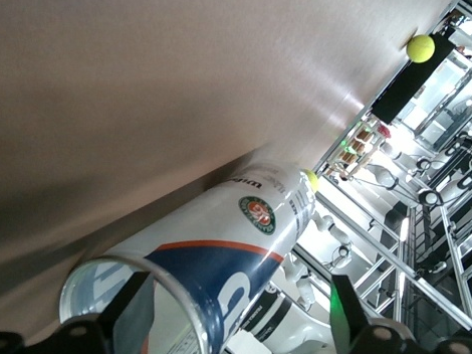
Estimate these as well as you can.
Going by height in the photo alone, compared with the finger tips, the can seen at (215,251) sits higher.
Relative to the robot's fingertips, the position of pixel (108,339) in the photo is lower.
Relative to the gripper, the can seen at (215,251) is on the left.
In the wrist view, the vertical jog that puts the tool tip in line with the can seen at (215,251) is 0.017 m up.
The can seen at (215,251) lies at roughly 0.179 m from the camera.
